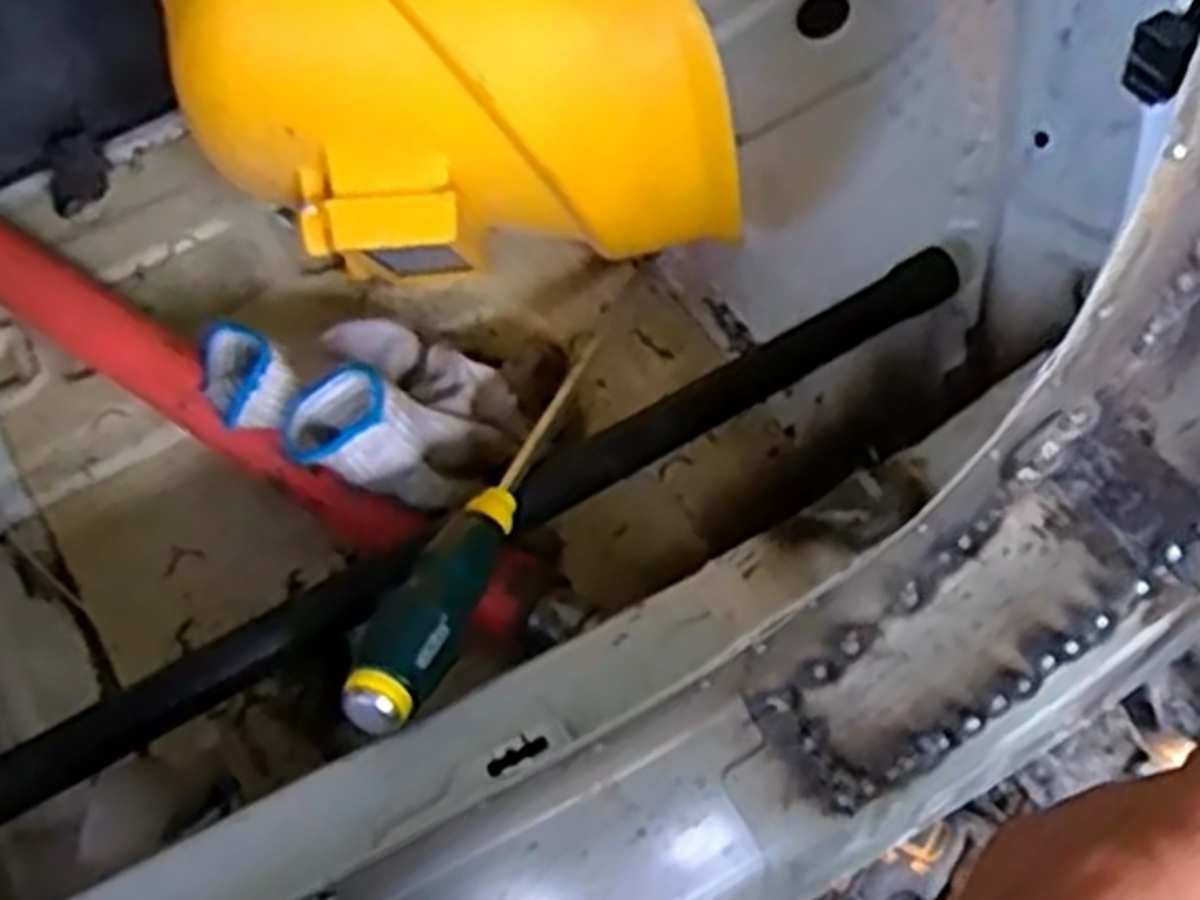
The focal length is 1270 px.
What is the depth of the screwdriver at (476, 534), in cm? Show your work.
Edge pixels: (599, 346), (341, 705)
True size across the view ≈ 19.3 cm
Size in pixels = √((599 - 341)² + (705 - 346)²) = 442 px
Depth = focal length · true size / size in pixels = 1270 · 19.3 / 442 = 55.5 cm
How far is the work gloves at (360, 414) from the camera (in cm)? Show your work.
Edge pixels: (201, 335), (511, 455)
True size across the view ≈ 16.4 cm
Size in pixels = √((511 - 201)² + (455 - 335)²) = 332 px
Depth = focal length · true size / size in pixels = 1270 · 16.4 / 332 = 62.7 cm
